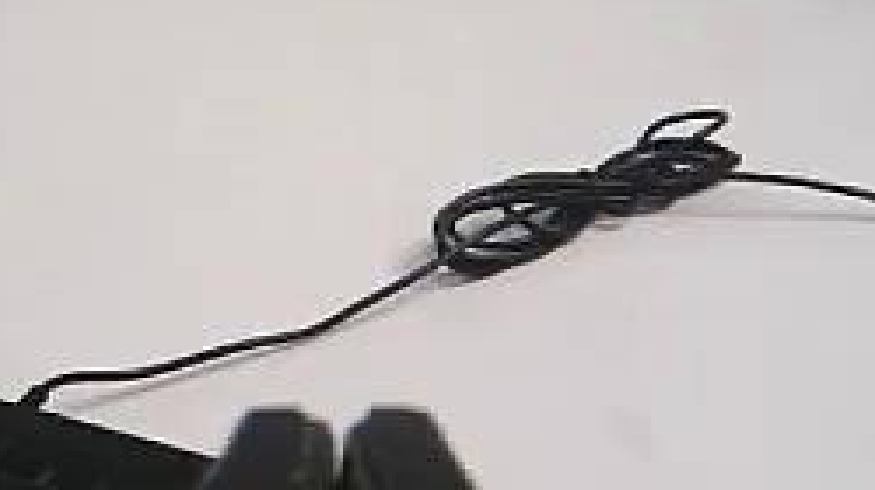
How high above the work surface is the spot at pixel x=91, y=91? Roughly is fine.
0 mm.
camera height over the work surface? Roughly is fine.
267 mm.
